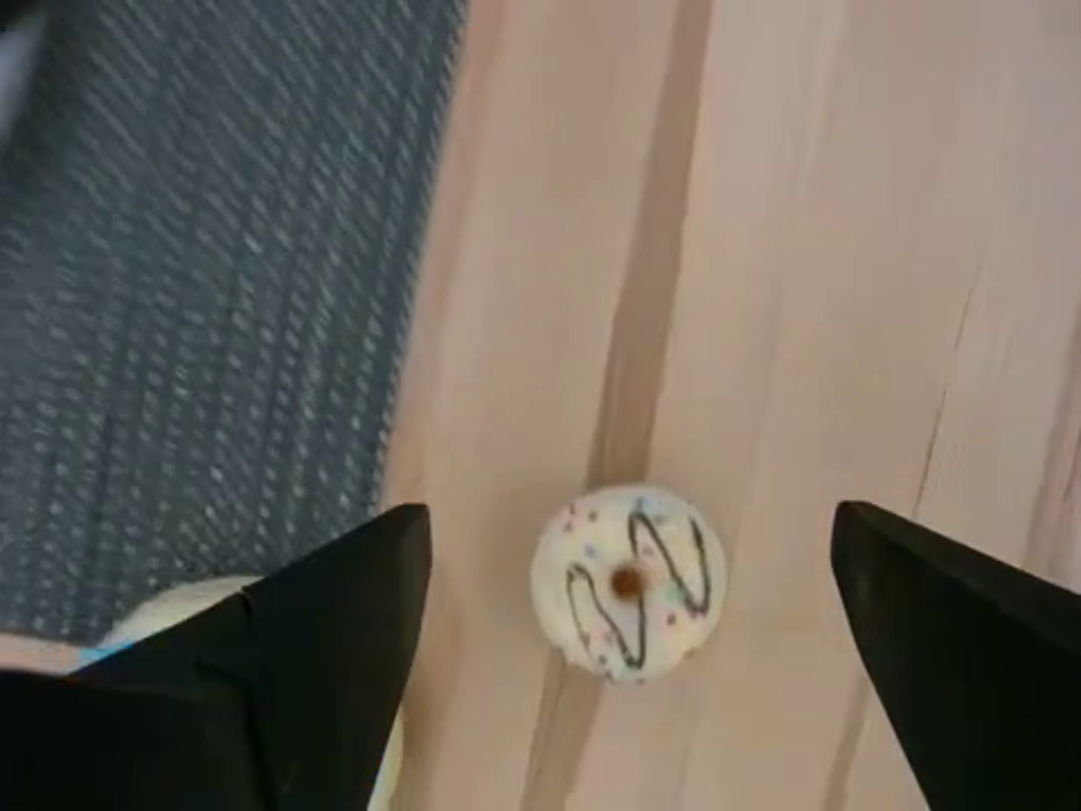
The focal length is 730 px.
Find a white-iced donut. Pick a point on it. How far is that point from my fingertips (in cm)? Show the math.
Where the fingertips would meet: at (638, 540), depth ≈ 11.0 cm
White-iced donut: at (627, 571), depth ≈ 18.2 cm
Forward = object depth - fingertip depth = 18.2 - 11.0 = 7.2 cm
Right of the fingertips ≈ 0.4 cm
Down from the fingertips ≈ 2.0 cm
Straight-line distance = √(forward² + right² + down²) = √(7.2² + 0.4² + 2.0²) = 7.5 cm
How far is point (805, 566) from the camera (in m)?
0.195
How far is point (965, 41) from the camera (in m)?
0.183
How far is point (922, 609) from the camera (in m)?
0.082
